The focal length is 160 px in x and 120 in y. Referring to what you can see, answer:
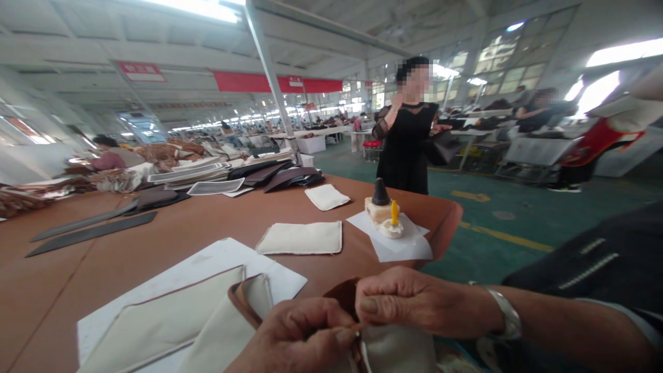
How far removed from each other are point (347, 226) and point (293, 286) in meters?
0.310

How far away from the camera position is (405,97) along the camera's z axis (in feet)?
3.610

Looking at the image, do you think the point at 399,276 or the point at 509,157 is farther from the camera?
the point at 509,157

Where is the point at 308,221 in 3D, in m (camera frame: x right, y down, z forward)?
(-0.113, 0.194, 0.734)

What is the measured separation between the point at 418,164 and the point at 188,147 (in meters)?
2.202

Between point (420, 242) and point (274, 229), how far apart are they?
0.547 m

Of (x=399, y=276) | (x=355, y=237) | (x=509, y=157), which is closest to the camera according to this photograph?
(x=399, y=276)

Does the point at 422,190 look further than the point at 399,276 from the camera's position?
Yes

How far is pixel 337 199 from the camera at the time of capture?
2.790 feet

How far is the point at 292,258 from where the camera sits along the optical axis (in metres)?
0.539

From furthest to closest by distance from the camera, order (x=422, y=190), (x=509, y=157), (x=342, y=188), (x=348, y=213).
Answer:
(x=509, y=157) → (x=422, y=190) → (x=342, y=188) → (x=348, y=213)

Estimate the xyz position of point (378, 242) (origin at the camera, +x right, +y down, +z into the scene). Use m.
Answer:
(0.156, 0.245, 0.557)

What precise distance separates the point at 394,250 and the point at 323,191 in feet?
1.905

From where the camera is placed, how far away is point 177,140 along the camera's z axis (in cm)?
162.7

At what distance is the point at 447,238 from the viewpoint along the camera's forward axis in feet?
2.757

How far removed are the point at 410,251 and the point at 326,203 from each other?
0.454 meters

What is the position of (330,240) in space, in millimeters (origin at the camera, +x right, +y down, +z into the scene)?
(-10, 248, 590)

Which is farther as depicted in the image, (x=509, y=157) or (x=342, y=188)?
(x=509, y=157)

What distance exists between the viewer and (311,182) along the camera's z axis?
3.728ft

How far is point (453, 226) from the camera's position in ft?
2.728

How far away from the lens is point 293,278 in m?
0.467

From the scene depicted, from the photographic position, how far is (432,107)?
1088mm

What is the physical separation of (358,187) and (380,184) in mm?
354
